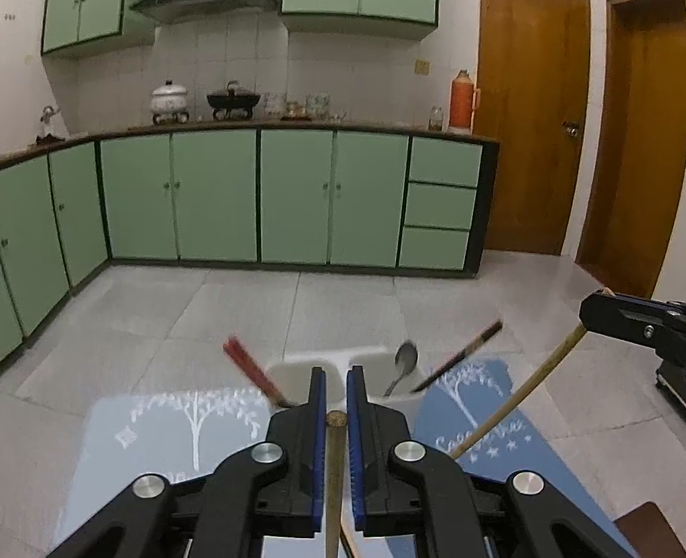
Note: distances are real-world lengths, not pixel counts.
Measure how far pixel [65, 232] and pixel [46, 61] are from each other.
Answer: 125 cm
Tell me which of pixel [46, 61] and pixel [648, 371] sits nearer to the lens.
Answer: pixel [648, 371]
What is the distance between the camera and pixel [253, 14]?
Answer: 187 cm
